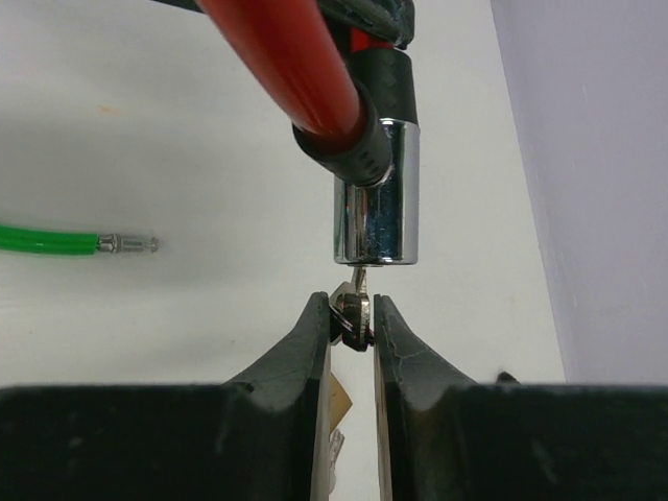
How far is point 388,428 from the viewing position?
0.07 meters

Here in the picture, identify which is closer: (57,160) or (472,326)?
(57,160)

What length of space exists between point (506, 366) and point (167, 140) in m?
0.40

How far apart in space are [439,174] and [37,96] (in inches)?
13.80

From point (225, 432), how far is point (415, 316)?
0.39m

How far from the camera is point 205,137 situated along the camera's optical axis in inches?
12.56

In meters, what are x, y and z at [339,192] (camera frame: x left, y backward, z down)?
(-0.002, -0.126, -0.016)

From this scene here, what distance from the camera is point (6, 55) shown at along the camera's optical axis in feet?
0.84

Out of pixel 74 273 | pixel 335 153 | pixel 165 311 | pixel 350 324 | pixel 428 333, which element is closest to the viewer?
pixel 335 153

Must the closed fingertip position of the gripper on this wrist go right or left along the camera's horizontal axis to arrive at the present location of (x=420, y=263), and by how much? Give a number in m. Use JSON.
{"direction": "right", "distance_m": 0.075}

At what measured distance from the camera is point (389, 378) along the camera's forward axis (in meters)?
0.08

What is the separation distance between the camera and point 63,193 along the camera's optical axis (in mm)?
260

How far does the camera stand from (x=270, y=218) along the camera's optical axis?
1.110 ft

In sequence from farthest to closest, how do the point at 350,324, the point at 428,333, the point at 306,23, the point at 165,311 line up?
1. the point at 428,333
2. the point at 165,311
3. the point at 350,324
4. the point at 306,23

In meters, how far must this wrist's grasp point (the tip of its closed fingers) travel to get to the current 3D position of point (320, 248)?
0.21

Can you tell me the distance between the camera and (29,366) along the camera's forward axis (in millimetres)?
237

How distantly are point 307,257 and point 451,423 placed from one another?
1.032 feet

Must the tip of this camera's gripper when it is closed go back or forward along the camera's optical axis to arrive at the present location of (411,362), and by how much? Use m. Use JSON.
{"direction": "back", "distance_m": 0.062}

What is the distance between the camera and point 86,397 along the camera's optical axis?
0.04m

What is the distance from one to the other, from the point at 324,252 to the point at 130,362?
15.9 cm

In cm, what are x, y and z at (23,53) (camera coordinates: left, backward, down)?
(17.4, -26.3, -11.1)

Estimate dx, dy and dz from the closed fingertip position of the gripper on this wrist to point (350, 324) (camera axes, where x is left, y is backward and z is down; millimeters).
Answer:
(2, 21, 4)

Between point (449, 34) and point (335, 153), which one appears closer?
point (335, 153)

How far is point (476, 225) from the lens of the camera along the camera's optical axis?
0.49 meters

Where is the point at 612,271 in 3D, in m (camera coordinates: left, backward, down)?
(-0.341, -0.530, 0.026)

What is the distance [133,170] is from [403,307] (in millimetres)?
242

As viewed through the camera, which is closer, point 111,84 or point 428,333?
point 111,84
